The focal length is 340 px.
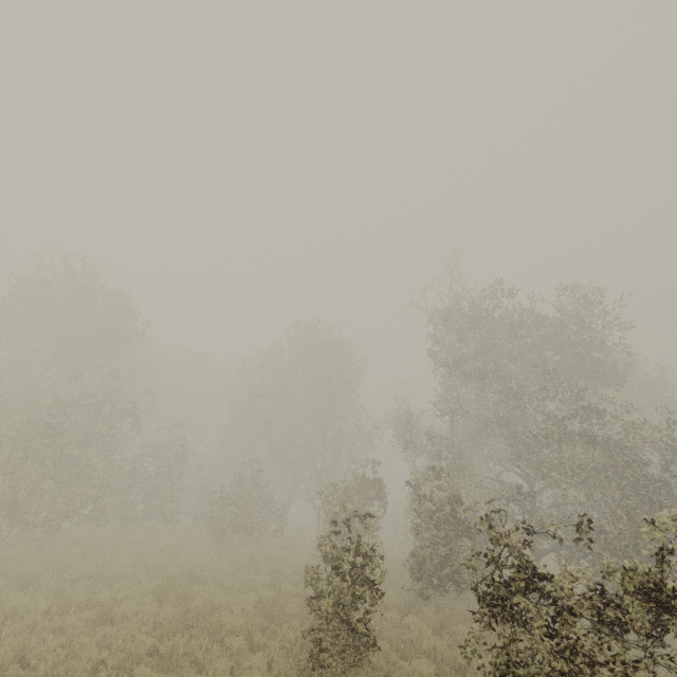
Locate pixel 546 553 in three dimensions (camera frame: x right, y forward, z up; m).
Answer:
(9.06, 14.76, -9.39)

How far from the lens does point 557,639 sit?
4.90 m

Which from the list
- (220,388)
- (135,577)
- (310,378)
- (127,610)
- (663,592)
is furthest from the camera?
(220,388)

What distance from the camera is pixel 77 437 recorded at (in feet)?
51.0

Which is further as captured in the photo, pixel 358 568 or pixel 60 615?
pixel 60 615

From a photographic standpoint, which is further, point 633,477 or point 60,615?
point 633,477

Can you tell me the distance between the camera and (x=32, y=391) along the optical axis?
46.2 feet

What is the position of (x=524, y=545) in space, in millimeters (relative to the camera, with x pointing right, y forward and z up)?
(2629, 4793, -2928)

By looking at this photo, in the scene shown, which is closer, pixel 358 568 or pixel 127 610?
pixel 358 568

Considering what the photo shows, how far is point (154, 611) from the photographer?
8930mm

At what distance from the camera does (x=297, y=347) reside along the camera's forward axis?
26719 mm

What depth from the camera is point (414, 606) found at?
481 inches

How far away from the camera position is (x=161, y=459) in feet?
66.4

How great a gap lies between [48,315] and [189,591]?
59.0 ft

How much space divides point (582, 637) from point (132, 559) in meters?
14.3

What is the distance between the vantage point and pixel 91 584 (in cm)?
1008

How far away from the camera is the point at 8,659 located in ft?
19.1

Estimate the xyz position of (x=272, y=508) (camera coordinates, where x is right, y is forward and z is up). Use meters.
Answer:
(-4.43, 22.70, -11.39)

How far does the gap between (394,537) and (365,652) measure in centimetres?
2647

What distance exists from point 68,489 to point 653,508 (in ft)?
77.4

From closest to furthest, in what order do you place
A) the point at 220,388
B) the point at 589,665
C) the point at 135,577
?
the point at 589,665
the point at 135,577
the point at 220,388

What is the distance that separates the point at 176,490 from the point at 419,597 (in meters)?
14.9

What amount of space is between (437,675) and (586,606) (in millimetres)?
4451
